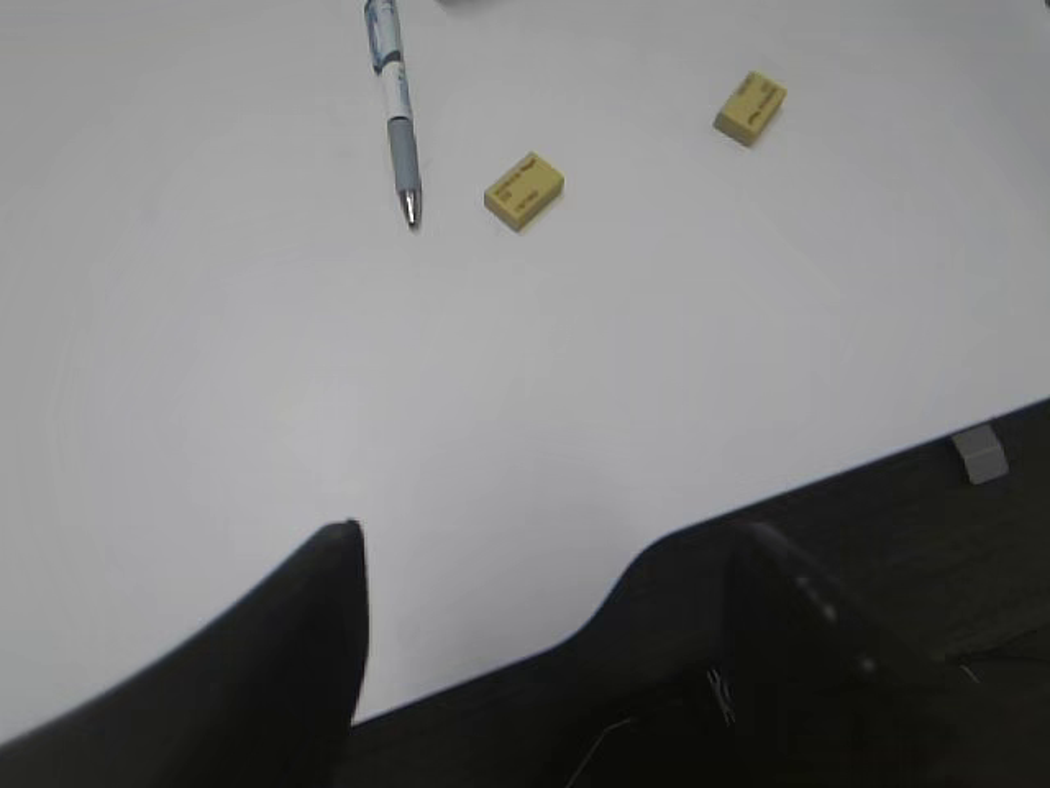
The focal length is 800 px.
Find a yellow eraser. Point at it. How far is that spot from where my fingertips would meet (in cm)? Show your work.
Where the fingertips would meet: pixel (540, 574), depth ~ 12.0 cm
Yellow eraser: pixel (527, 189), depth ~ 36.1 cm
Ahead = object depth - fingertip depth = 36.1 - 12.0 = 24.1 cm
Right of the fingertips ~ -0.1 cm
Down from the fingertips ~ -10.9 cm
Total distance = sqrt(ahead**2 + right**2 + down**2) = sqrt(24.1**2 + (-0.1)**2 + (-10.9)**2) = 26.5 cm
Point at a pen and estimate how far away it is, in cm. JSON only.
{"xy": [384, 61], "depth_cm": 39.1}
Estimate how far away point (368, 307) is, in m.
0.347
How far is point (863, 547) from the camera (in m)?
1.057
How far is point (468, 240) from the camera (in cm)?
36.2
